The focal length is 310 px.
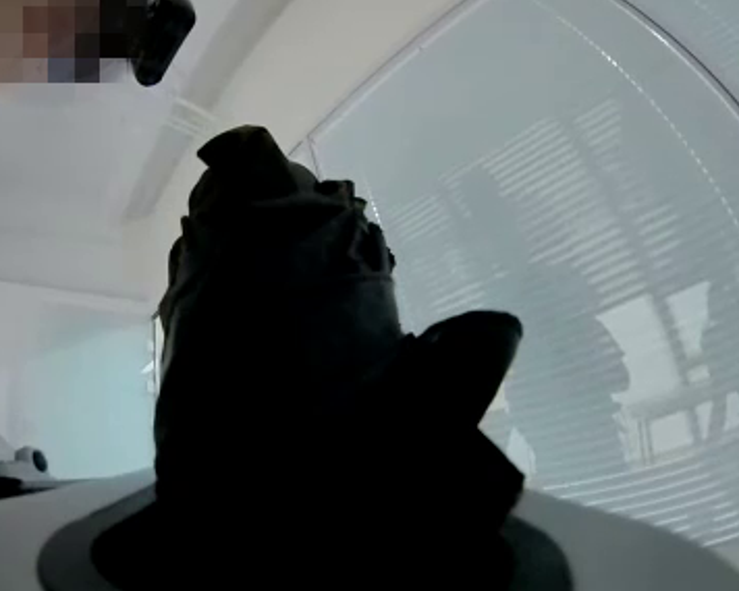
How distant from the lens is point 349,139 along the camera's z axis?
1091 millimetres

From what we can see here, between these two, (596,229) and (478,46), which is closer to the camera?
(596,229)

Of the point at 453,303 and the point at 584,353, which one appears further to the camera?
the point at 453,303

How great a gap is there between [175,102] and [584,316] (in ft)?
8.22

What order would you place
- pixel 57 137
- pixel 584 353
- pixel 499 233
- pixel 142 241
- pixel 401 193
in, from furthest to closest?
pixel 142 241 → pixel 57 137 → pixel 401 193 → pixel 499 233 → pixel 584 353

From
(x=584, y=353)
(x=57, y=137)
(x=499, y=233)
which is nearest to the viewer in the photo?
(x=584, y=353)

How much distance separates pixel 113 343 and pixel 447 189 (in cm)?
252.9

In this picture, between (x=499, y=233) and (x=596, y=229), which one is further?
(x=499, y=233)

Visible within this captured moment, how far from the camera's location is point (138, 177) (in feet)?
7.02

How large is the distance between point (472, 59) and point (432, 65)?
0.453 feet

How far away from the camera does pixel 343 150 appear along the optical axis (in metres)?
1.10

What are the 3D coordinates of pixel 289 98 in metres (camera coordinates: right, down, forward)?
(-0.372, -0.997, 1.400)

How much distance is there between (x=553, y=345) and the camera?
62.2cm

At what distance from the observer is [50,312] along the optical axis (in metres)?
1.64

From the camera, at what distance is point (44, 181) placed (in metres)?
1.57

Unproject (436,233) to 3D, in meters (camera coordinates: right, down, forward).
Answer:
(0.180, -0.165, 0.831)

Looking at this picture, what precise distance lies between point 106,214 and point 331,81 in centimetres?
244.9

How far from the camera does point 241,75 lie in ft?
5.93

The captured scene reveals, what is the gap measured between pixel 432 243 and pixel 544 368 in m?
0.41

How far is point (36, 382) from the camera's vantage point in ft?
4.52

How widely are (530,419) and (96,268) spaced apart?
309.5 cm

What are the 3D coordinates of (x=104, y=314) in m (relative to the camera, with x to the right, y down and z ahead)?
(-2.098, 0.130, 1.970)

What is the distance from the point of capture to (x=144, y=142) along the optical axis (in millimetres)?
1895
